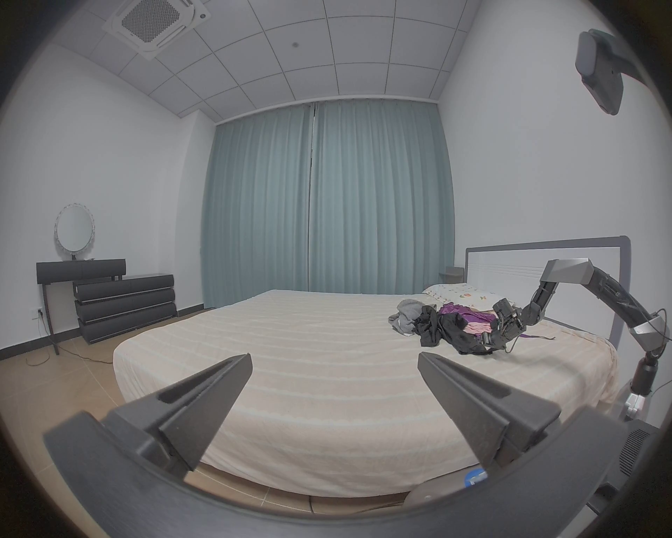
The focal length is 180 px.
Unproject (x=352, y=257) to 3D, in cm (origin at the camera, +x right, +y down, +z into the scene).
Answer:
(19.0, -12.5, 199.4)

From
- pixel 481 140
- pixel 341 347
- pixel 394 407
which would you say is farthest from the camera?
pixel 481 140

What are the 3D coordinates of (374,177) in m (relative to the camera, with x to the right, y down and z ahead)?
(0.448, -1.048, 1.913)

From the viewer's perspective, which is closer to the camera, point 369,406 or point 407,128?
point 369,406

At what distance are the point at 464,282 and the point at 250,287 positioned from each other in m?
2.44

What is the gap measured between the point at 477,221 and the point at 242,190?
8.911 ft

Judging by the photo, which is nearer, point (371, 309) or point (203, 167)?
point (371, 309)

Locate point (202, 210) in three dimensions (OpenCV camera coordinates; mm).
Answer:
(-1923, -841, 2190)

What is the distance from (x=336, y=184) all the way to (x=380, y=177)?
51.7 centimetres

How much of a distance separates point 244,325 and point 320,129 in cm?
234.4

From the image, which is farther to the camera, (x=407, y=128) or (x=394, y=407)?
(x=407, y=128)

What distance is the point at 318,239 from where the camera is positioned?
2.02 meters

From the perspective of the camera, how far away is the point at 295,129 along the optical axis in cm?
198.0

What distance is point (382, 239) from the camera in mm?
1948

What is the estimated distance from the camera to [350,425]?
298 millimetres

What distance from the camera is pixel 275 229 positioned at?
2075 millimetres

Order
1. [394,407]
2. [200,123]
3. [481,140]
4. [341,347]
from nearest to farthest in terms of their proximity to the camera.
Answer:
[394,407] < [341,347] < [481,140] < [200,123]

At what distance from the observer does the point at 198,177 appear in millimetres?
2033

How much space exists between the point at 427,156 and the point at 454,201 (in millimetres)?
640

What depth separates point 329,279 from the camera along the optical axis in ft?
6.68

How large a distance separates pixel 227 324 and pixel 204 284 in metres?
2.02

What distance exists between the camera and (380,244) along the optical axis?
6.405ft

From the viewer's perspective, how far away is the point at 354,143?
1913 millimetres
